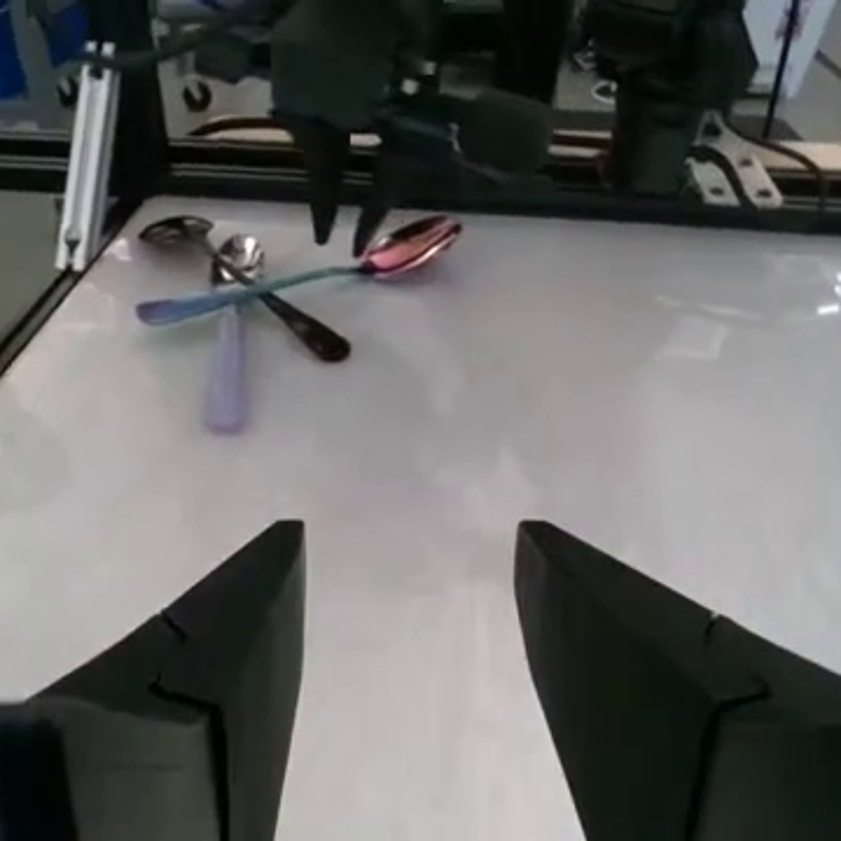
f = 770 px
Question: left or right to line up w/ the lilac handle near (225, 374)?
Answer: left

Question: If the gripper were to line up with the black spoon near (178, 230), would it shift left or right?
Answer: left

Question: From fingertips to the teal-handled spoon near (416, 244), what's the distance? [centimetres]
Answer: around 39.2 cm

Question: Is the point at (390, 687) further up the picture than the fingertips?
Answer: no

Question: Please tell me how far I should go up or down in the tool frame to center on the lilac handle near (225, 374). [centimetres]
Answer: down 5.8 cm

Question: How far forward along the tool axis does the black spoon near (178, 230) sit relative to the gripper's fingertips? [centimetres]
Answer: around 42.0 cm

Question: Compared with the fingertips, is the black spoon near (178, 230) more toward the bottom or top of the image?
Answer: top

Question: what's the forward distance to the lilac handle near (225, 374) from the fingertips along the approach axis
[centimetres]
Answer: around 28.6 cm

